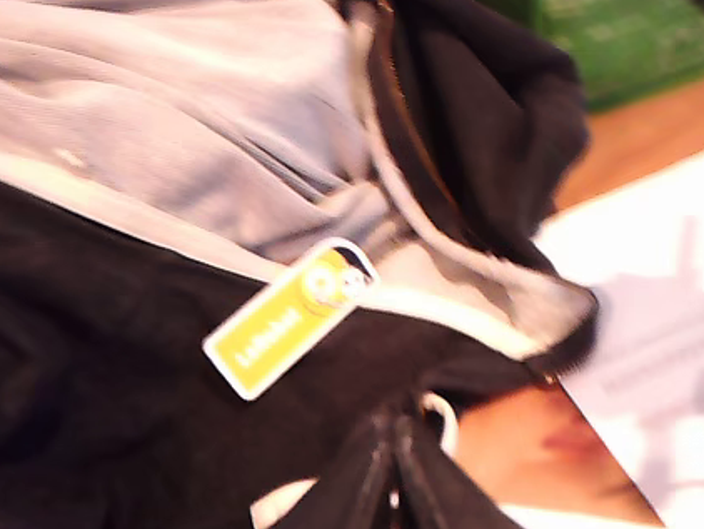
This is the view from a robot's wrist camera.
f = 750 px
### How far off is the point at x=184, y=42 from whoever took this picture? No need to be exact.
Relative to the camera, the point at x=184, y=42 sits at a depth of 371 mm.

### Report the depth difference of the point at x=272, y=9 with respect to the point at x=342, y=498. No need to be exact.
Measured from the camera, the point at x=272, y=9 sits behind the point at x=342, y=498 by 299 mm.

### Depth reading at the point at x=70, y=403? No need to be exact.
The point at x=70, y=403 is at a depth of 340 mm.

